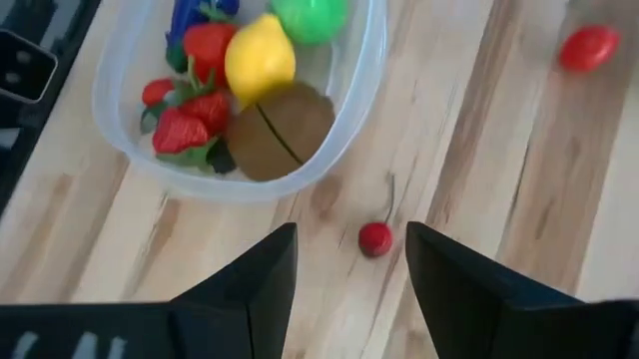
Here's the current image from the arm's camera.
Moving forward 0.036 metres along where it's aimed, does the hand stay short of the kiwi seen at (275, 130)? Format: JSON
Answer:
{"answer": true}
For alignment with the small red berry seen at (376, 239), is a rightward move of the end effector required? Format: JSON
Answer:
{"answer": true}
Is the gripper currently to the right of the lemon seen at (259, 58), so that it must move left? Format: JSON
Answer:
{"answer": true}
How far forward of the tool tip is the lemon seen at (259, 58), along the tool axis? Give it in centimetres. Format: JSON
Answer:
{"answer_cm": 10.7}
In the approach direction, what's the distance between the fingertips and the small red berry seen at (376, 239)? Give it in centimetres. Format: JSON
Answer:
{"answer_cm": 6.8}
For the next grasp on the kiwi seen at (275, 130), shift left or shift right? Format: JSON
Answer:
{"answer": "left"}
